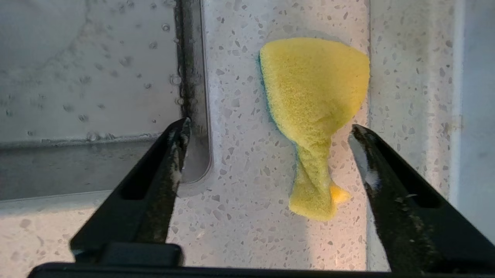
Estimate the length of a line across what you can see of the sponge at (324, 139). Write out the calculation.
True size ≈ 10.5 cm
Edges: (311, 38), (334, 213)
Size in the image = √((334 − 311)² + (213 − 38)²) = 177 px
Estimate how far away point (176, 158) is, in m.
0.10
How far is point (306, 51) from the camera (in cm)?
13.7
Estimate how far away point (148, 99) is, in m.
0.33
